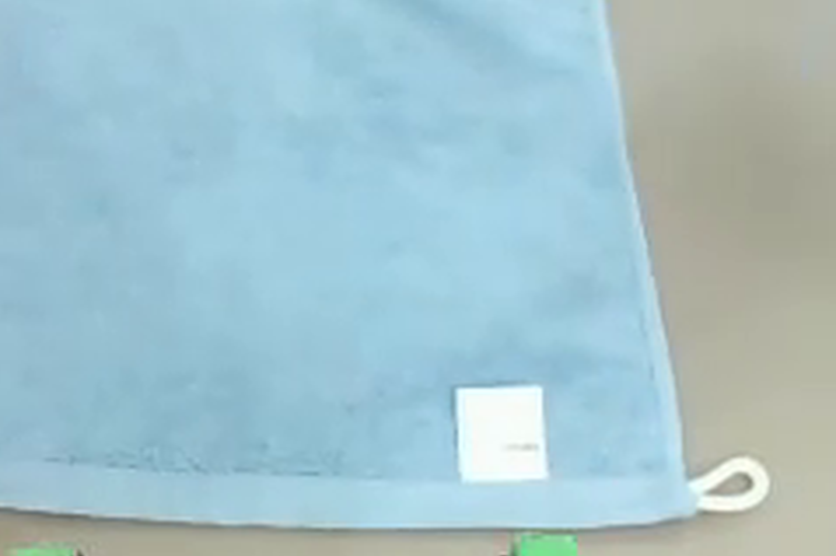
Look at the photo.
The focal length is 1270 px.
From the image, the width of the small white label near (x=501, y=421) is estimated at 31 mm.
